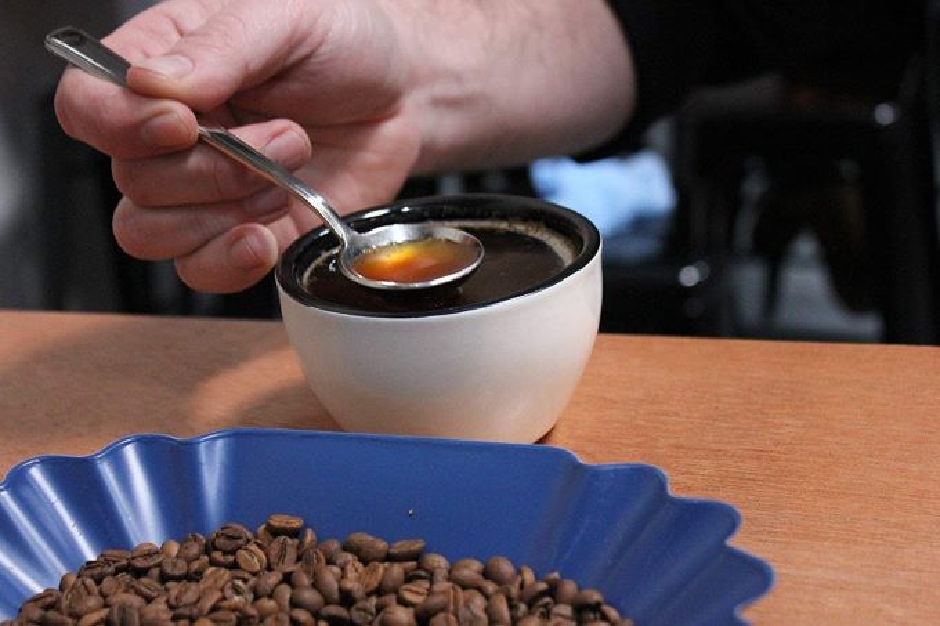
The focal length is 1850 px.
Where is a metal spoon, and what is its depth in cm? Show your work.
Position in the image: (278, 176)
Edge pixels: (50, 35), (456, 279)
Span in the image = √((456 - 50)² + (279 - 35)²) = 474 px
Actual span ≈ 14.7 cm
Depth = focal length × actual span / span in the image = 1850 × 14.7 / 474 = 57.4 cm
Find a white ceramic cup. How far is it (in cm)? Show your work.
Position in the image: (454, 344)
Edge pixels: (299, 355), (597, 317)
Span in the image = √((597 - 299)² + (355 - 317)²) = 300 px
Actual span ≈ 8.4 cm
Depth = focal length × actual span / span in the image = 1850 × 8.4 / 300 = 51.8 cm
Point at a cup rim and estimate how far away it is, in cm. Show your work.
Position in the image: (427, 213)
Edge pixels: (278, 263), (593, 224)
Span in the image = √((593 - 278)² + (263 - 224)²) = 317 px
Actual span ≈ 9.5 cm
Depth = focal length × actual span / span in the image = 1850 × 9.5 / 317 = 55.4 cm
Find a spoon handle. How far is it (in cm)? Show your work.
Position in the image: (214, 134)
Edge pixels: (51, 32), (355, 234)
Span in the image = √((355 - 51)² + (234 - 32)²) = 365 px
Actual span ≈ 11.4 cm
Depth = focal length × actual span / span in the image = 1850 × 11.4 / 365 = 57.8 cm
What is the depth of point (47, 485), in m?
0.49
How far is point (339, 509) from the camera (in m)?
0.49
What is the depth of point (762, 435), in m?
0.54
